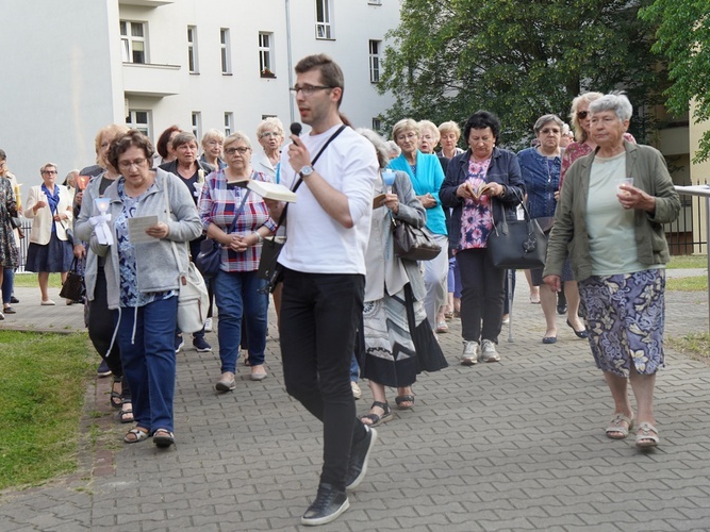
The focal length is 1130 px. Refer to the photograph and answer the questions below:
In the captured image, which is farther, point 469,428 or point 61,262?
point 61,262

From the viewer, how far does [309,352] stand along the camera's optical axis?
545 cm

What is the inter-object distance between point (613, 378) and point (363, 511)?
1970 mm

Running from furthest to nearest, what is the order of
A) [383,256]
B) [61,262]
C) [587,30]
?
[587,30]
[61,262]
[383,256]

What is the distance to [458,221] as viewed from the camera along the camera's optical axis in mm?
9484

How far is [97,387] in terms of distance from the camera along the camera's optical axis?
8984mm

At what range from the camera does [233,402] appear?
27.0ft

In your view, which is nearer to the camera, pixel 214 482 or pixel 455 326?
pixel 214 482

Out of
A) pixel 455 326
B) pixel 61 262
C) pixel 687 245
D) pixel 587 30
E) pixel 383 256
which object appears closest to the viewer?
pixel 383 256

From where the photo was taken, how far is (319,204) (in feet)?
17.2

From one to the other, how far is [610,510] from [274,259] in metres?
2.01

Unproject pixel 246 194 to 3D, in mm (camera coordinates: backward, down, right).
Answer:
(-9025, -573, -866)

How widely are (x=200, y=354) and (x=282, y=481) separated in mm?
4677

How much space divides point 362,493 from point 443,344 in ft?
16.4

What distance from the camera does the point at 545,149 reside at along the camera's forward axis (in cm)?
1050

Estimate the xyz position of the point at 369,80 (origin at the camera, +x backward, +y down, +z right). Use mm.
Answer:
(-52007, -8530, 684)

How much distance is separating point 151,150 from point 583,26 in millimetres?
35424

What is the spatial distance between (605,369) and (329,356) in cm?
200

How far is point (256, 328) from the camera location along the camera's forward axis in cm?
906

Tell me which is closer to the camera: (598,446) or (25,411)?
(598,446)

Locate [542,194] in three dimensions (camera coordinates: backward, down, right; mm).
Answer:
(-10475, -664, 1731)

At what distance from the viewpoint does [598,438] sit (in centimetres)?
658

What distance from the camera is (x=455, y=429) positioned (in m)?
7.01
